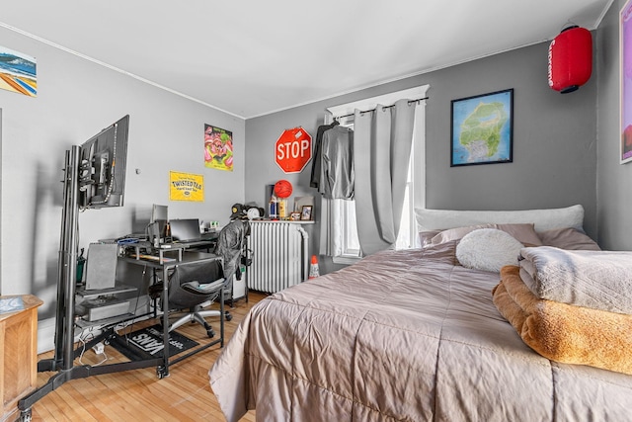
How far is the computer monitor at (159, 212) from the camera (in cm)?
265.2
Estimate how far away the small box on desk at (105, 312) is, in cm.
191.8
